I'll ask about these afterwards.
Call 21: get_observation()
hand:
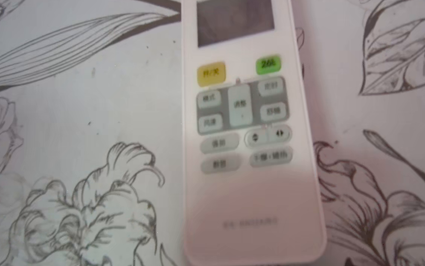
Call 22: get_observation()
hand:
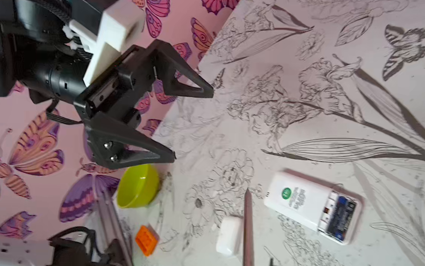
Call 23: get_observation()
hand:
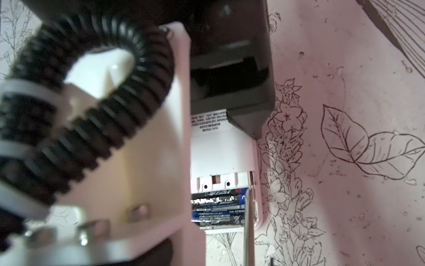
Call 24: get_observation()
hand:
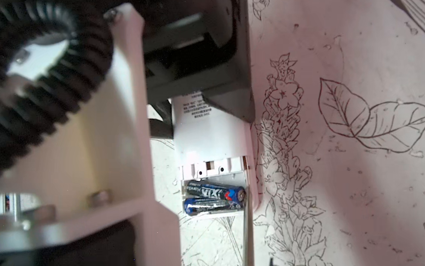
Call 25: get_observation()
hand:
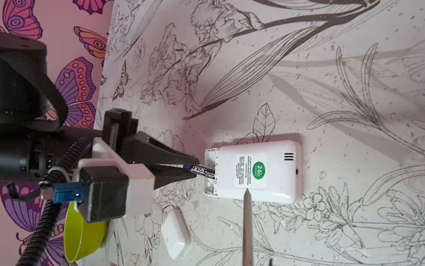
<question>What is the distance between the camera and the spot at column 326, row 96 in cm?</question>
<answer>21.6 cm</answer>
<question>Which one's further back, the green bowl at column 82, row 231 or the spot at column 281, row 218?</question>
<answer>the green bowl at column 82, row 231</answer>
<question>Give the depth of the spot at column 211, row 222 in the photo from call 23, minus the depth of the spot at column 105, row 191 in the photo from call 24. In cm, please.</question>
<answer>8.8 cm</answer>
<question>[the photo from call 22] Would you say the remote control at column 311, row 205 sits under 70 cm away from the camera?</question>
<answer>yes</answer>
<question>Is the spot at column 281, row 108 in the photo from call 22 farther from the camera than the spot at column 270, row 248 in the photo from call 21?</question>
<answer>yes</answer>
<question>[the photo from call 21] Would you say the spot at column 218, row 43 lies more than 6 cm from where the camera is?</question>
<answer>yes</answer>
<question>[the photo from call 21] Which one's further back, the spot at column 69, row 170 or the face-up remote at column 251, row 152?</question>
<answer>the spot at column 69, row 170</answer>
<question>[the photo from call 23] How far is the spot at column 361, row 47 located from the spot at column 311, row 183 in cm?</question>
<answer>9.6 cm</answer>
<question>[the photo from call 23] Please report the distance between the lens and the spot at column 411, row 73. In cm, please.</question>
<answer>15.1 cm</answer>
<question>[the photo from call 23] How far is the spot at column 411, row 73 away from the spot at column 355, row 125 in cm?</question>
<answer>4.9 cm</answer>
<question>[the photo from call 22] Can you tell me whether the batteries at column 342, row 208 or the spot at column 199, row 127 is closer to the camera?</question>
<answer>the batteries at column 342, row 208</answer>
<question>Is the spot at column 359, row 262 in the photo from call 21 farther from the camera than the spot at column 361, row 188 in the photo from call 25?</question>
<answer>no</answer>
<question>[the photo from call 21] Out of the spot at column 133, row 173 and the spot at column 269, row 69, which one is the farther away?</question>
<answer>the spot at column 133, row 173</answer>
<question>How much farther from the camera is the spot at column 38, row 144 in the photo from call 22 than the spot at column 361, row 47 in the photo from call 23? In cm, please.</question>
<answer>54.0 cm</answer>
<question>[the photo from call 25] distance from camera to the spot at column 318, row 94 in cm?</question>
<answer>22.2 cm</answer>
